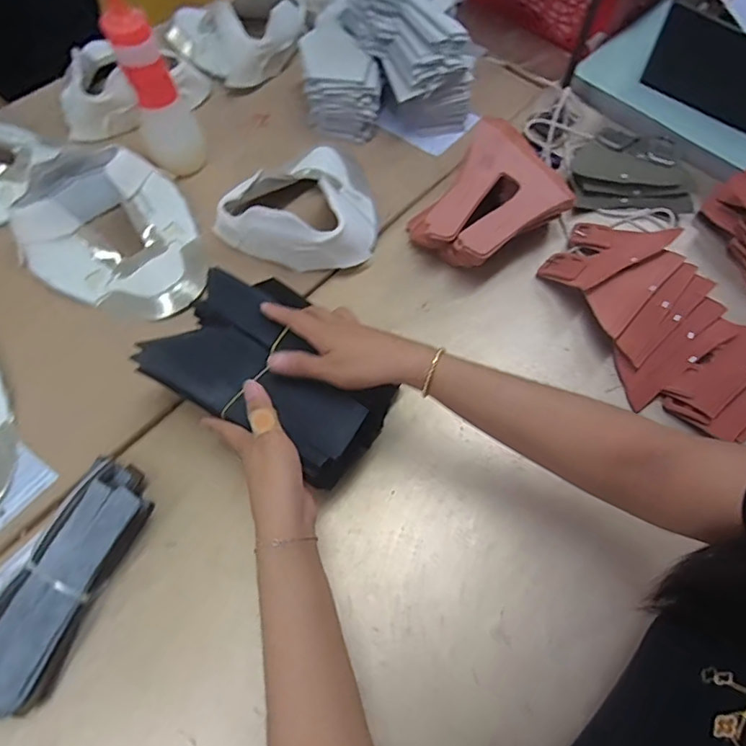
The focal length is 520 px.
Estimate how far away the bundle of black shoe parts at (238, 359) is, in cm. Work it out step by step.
Edges: (141, 342), (345, 475)
True size ~ 23.3 cm
Size in the image = sqrt((345 - 141)**2 + (475 - 342)**2) = 244 px
Depth = focal length * true size / size in the image = 520 * 23.3 / 244 = 49.7 cm
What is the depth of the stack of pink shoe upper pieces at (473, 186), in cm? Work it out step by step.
Edges: (529, 143), (445, 262)
True size ~ 17.9 cm
Size in the image = sqrt((529 - 445)**2 + (262 - 143)**2) = 146 px
Depth = focal length * true size / size in the image = 520 * 17.9 / 146 = 63.8 cm
